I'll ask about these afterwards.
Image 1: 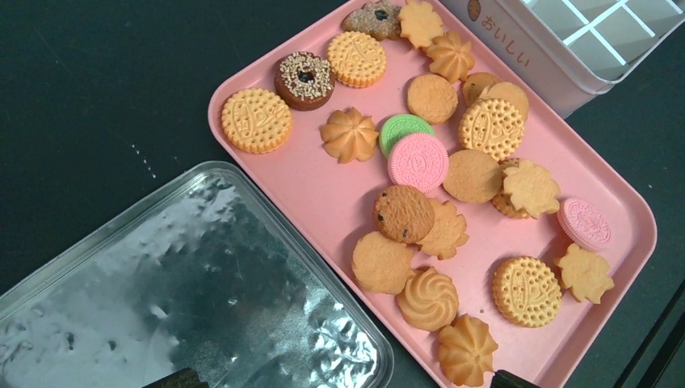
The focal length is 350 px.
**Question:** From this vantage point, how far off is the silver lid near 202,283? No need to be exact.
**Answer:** Roughly 220 millimeters.

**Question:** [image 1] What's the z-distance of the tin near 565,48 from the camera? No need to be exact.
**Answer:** I'd estimate 252 millimeters.

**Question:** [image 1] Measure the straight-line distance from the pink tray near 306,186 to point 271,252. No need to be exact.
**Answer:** About 52 millimeters apart.

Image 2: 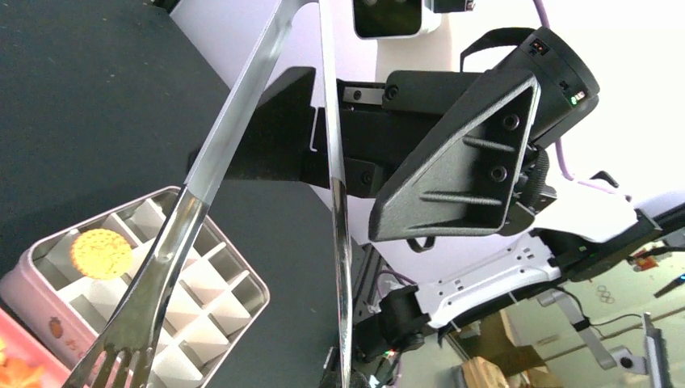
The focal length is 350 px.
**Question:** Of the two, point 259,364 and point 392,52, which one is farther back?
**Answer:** Probably point 259,364.

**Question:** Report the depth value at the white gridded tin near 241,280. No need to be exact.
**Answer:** 421 millimeters from the camera.

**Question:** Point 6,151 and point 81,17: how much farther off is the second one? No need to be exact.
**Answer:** About 191 millimeters.

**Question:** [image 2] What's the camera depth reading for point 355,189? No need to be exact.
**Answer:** It's 191 millimeters away.

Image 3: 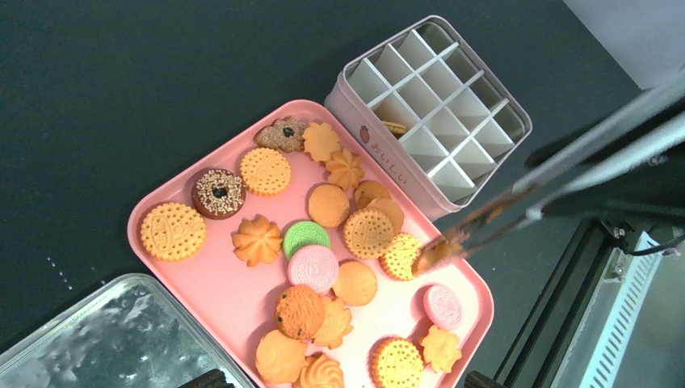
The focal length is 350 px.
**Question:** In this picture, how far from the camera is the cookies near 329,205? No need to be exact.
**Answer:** I'd say 337 millimeters.

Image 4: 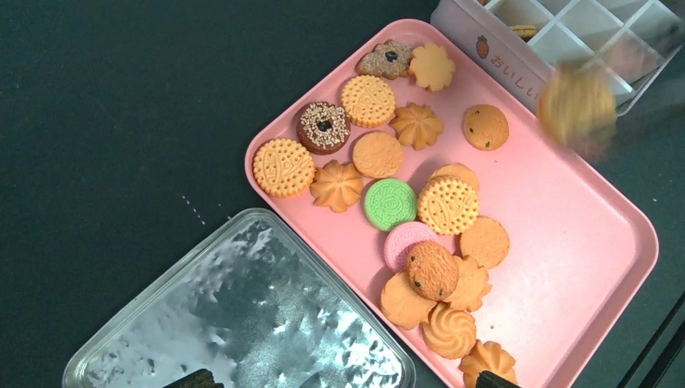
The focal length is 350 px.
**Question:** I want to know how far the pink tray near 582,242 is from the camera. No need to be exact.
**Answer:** Around 296 millimeters.

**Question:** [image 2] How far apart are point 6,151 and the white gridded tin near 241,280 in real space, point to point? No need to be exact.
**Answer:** 266 millimeters or so.

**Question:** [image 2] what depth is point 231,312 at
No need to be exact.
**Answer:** It's 394 millimeters away.

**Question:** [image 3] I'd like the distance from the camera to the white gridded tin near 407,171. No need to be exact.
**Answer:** Somewhere near 345 millimeters.

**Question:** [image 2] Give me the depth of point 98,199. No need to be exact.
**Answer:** Close to 390 millimeters.

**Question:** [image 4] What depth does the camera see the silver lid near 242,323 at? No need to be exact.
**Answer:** Maybe 260 millimeters.

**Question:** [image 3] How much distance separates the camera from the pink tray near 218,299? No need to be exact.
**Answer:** Approximately 283 millimeters.

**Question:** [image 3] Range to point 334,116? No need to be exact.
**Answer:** Roughly 366 millimeters from the viewpoint.

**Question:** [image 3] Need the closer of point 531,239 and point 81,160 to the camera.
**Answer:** Point 81,160 is closer.

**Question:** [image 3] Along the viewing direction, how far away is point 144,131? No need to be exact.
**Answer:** 306 millimeters from the camera.

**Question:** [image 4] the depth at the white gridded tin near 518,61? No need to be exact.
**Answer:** Maybe 290 millimeters.

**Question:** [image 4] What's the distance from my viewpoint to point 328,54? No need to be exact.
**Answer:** Its depth is about 320 millimeters.

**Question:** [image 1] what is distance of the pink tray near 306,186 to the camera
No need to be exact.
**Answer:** Somewhere near 247 millimeters.

